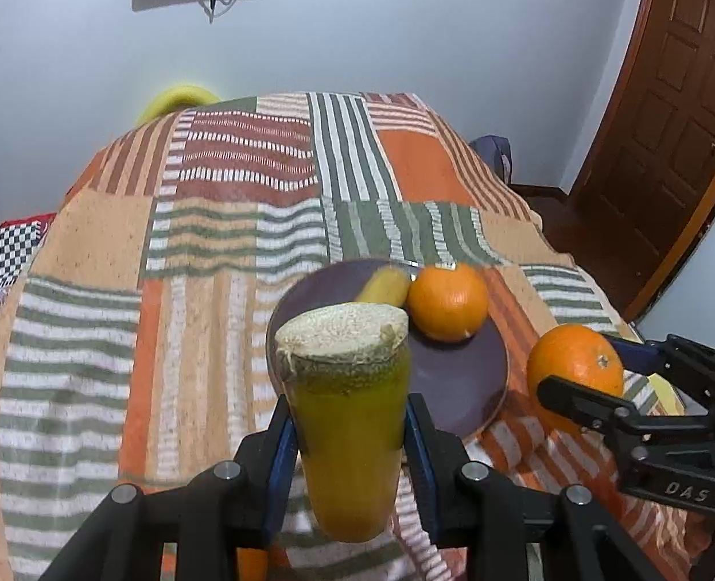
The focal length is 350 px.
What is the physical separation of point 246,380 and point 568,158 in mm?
2288

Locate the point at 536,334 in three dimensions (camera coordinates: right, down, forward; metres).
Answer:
(0.173, 0.041, 0.308)

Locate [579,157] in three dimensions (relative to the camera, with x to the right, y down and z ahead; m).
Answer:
(1.366, -0.846, 1.753)

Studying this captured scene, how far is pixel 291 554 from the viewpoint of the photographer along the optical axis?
0.154 meters

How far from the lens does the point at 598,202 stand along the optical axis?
1.707 metres

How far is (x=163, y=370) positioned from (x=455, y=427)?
0.226 m

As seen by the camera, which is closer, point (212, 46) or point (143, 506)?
point (143, 506)

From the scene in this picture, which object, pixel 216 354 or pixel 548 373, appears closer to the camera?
pixel 548 373

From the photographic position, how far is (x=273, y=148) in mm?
433

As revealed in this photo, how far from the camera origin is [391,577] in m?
0.153

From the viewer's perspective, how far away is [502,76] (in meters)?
1.284

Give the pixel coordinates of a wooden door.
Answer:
(685, 116)

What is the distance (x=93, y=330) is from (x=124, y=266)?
0.256 feet

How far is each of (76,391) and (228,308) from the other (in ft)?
0.486

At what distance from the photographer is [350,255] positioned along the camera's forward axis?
36.5cm

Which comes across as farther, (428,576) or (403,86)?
(403,86)

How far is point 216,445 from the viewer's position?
0.666 ft

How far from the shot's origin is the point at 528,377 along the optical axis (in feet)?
0.556
